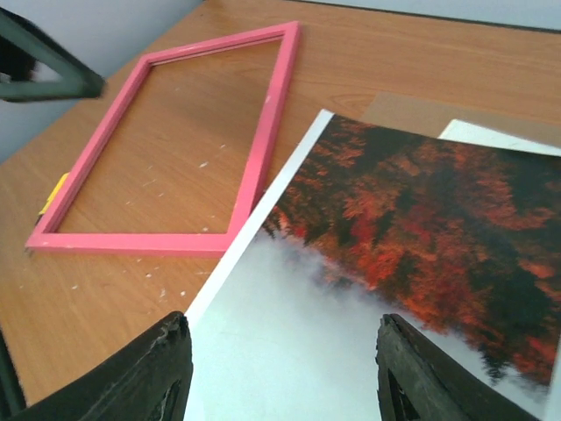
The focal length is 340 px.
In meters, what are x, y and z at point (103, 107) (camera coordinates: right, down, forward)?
(-0.346, -0.199, 0.667)

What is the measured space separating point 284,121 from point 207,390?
1.104 feet

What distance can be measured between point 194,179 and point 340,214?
0.21m

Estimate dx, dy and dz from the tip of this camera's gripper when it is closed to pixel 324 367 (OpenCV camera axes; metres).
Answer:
(0.035, 0.098, 0.185)

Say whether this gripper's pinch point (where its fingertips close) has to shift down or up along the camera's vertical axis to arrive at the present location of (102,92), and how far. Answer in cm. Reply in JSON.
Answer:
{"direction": "up", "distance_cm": 12.1}

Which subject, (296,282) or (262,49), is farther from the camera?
(262,49)

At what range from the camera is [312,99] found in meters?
0.48

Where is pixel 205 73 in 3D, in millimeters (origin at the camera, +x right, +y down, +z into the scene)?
(-134, -244, 615)

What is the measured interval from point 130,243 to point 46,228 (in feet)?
0.52

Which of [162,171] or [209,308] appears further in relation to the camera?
[162,171]

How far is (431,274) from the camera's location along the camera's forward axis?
295 mm

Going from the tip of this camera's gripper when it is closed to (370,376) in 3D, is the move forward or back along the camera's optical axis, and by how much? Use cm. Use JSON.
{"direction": "forward", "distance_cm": 17.2}

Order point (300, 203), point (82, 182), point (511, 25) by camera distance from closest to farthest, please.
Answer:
point (300, 203), point (511, 25), point (82, 182)

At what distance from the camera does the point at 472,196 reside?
324 mm

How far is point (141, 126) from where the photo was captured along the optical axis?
22.93 inches

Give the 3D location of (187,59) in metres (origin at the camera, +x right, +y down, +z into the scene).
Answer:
(-0.182, -0.292, 0.666)

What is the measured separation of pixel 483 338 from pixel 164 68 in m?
0.68

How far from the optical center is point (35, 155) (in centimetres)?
64.7

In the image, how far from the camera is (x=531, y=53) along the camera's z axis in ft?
1.32

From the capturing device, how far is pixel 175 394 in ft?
0.28

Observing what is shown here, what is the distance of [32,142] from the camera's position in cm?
68.0

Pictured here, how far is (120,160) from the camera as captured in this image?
546 millimetres

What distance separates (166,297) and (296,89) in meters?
0.34

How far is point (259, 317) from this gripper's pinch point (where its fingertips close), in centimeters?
23.8

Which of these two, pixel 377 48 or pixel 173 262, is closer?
pixel 173 262

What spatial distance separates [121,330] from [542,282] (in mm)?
397

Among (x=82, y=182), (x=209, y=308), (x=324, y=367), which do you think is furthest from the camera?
(x=82, y=182)
